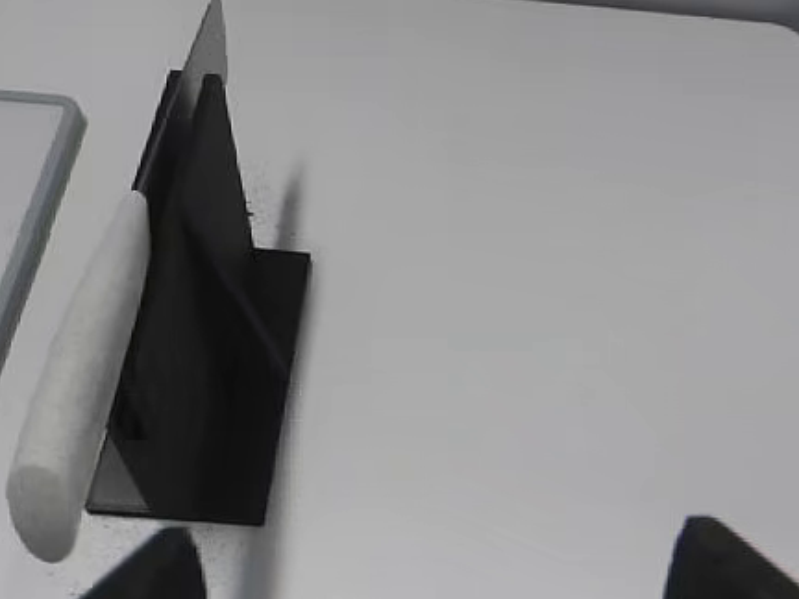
Which way does the black stand at pixel (195, 429) need to move relative to the camera to reach the handle, farther or closer?
Answer: Closer
Would translating the black stand at pixel (195, 429) in the image's +x direction increase its horizontal distance from the gripper?
Answer: No
Give the horizontal direction the handle has to move in to be centred in the image.
Answer: Right
